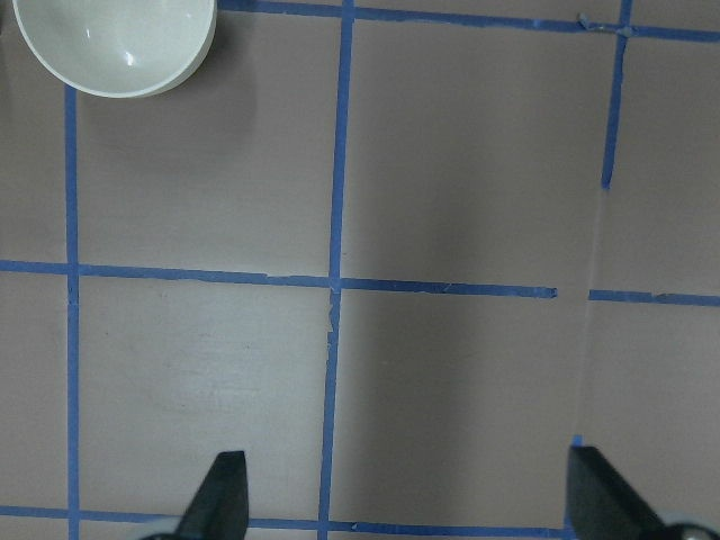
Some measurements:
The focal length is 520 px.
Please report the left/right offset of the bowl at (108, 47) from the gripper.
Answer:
Seen from the wrist camera, the bowl at (108, 47) is offset from the fingertips by 23.5 centimeters to the left.
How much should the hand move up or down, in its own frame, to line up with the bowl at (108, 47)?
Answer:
The TCP, moving up or down in the tool frame to center on the bowl at (108, 47), needs to go 21.7 centimeters up.
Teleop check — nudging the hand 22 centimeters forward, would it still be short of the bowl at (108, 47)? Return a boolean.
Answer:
True
